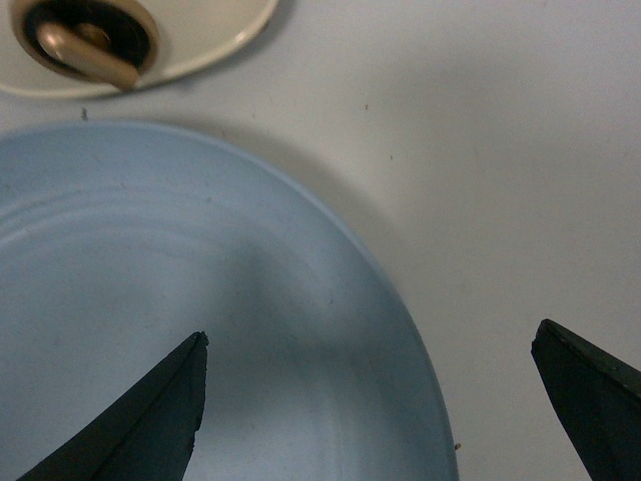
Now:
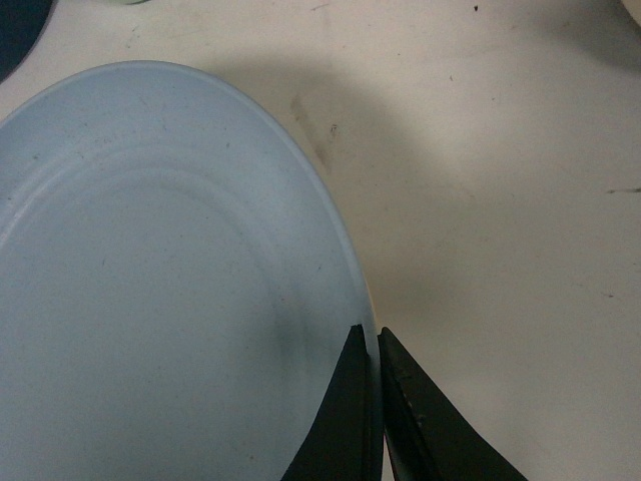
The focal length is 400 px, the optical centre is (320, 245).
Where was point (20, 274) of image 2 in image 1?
out of view
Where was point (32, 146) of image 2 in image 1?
out of view
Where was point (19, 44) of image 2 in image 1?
out of view
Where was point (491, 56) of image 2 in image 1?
out of view
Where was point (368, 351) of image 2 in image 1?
on the gripper
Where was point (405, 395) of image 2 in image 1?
on the gripper
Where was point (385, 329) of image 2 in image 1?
on the gripper
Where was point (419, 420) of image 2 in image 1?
on the gripper
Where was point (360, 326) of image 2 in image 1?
on the gripper
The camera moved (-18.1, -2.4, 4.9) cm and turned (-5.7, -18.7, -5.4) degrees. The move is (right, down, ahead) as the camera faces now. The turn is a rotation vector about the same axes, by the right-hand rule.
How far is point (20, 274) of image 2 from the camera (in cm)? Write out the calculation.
Match in image 1: out of view, so can't triangulate
Depth by eye ~ 16.8 cm
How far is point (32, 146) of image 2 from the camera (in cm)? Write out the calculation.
Match in image 1: out of view, so can't triangulate
Depth by eye ~ 16.3 cm
